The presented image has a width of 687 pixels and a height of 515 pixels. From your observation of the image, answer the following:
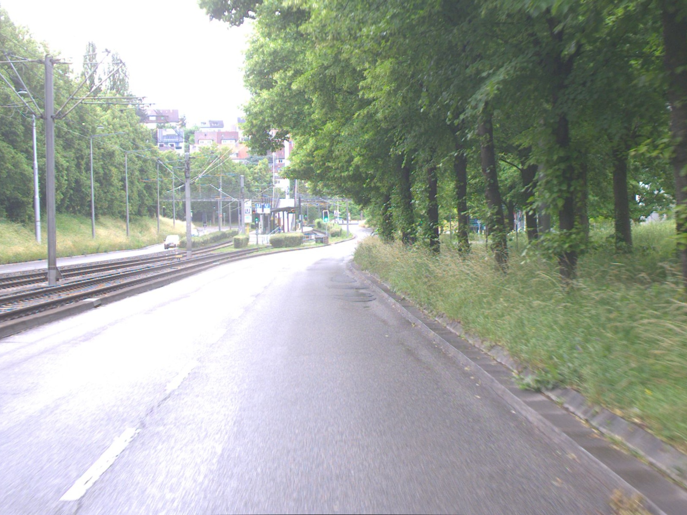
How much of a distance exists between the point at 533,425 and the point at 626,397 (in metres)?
0.91

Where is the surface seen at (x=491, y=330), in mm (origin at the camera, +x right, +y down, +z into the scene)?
(1814, 887, 18081)

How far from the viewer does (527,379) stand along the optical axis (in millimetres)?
13073

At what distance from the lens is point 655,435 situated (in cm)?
960

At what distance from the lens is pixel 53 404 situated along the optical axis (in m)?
12.8

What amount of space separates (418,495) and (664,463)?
61.2 inches

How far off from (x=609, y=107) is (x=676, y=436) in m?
9.58

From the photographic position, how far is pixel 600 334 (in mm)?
13748

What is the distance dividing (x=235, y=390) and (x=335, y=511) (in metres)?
6.46

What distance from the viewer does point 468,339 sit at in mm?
19629

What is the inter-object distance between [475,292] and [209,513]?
14.0 m

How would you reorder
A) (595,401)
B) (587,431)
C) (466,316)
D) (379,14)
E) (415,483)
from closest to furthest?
(415,483) → (587,431) → (595,401) → (379,14) → (466,316)

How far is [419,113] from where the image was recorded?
3256cm

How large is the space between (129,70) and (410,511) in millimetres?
39002

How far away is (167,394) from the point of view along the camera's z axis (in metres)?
13.7

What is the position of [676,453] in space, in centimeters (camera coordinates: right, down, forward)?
(200, 117, 885)

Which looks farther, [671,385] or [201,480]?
[671,385]

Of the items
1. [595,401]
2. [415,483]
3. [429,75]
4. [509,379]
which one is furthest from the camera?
[429,75]

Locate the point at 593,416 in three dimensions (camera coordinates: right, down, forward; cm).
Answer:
(192, 121, 1129)

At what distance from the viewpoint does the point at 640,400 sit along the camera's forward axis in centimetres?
1047

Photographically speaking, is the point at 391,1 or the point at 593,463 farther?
the point at 391,1

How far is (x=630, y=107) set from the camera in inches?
722

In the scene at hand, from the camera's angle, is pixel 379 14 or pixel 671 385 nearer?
pixel 671 385
